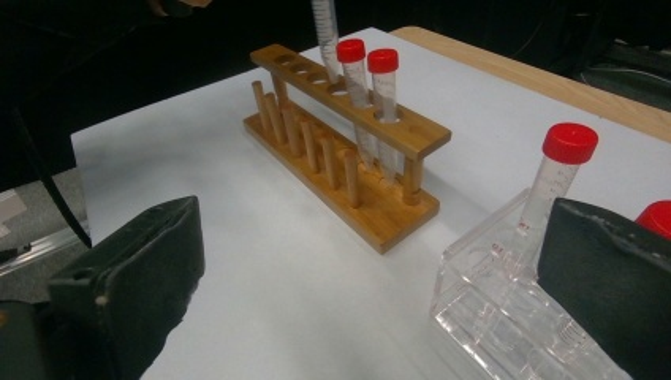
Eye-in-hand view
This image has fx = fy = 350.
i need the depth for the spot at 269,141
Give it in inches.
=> 14.6 in.
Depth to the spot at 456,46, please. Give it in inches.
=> 22.9 in.
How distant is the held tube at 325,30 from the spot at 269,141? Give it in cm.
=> 14.3 cm.
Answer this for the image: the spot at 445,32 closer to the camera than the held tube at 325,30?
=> No.
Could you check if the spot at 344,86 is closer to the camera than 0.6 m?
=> Yes.
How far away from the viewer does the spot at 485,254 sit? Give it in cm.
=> 18.4 cm.
